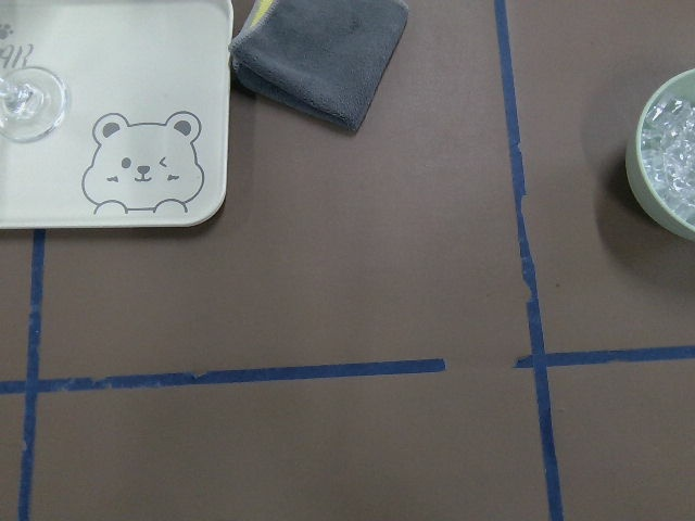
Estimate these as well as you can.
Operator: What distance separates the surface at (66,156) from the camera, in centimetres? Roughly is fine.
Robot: It's about 43 centimetres away.
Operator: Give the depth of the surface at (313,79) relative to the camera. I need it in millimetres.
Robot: Estimated at 420 millimetres.
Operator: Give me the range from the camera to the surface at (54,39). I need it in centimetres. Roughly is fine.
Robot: Roughly 45 centimetres from the viewpoint.
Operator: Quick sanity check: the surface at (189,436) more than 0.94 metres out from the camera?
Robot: No
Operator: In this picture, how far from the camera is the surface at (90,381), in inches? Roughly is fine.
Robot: Roughly 15 inches.
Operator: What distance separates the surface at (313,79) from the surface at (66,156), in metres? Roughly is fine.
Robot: ~0.22 metres
